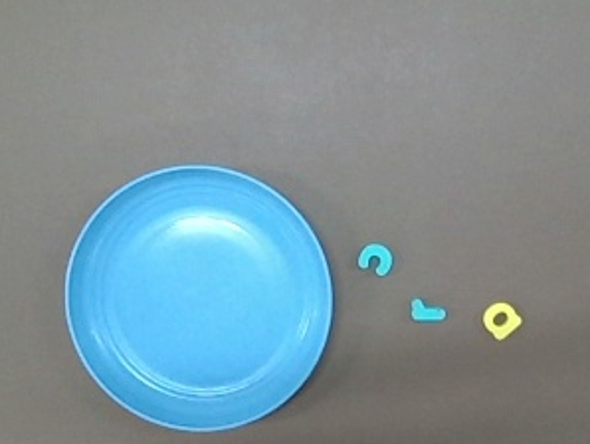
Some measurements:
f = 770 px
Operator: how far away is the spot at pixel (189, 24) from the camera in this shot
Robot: 58.2 centimeters
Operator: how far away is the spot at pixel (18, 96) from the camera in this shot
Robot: 59.2 centimeters
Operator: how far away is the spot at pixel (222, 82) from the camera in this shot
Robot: 58.2 centimeters
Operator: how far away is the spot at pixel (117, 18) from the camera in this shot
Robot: 58.5 centimeters
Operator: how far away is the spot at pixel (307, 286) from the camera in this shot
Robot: 57.4 centimeters
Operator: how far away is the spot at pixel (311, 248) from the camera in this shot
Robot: 56.4 centimeters
